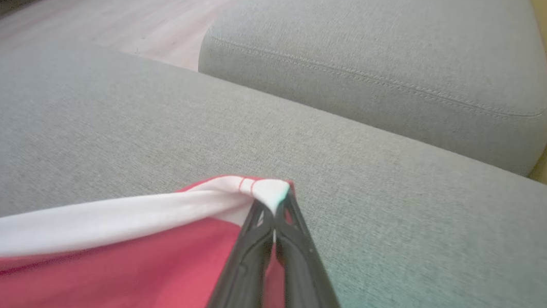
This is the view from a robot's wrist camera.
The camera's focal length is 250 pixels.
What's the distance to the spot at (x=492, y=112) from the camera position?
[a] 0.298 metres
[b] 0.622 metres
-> [a] 0.298 metres
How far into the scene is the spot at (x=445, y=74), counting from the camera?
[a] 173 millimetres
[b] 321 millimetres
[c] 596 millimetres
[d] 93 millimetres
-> [b] 321 millimetres
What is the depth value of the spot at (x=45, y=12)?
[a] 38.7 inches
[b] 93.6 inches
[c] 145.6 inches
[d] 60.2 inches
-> [d] 60.2 inches
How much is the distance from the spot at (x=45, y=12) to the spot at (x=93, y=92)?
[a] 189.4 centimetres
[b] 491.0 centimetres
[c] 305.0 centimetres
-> [a] 189.4 centimetres
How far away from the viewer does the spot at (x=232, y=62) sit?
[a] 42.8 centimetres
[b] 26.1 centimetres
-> [a] 42.8 centimetres
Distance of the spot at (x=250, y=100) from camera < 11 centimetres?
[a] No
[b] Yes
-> [a] No
